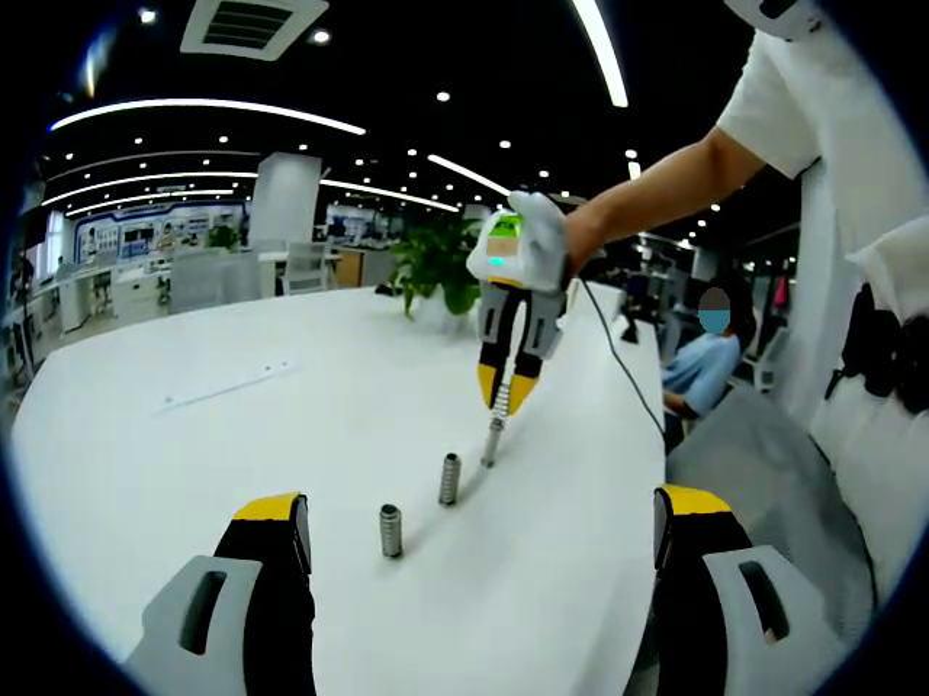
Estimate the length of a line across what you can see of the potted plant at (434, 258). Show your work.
Physical size ≈ 26.4 cm
Endpoints: (434, 222), (434, 322)
Apparent size = 322 − 222 = 100 px
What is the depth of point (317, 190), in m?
4.692
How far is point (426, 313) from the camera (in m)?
0.807
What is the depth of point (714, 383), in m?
0.810
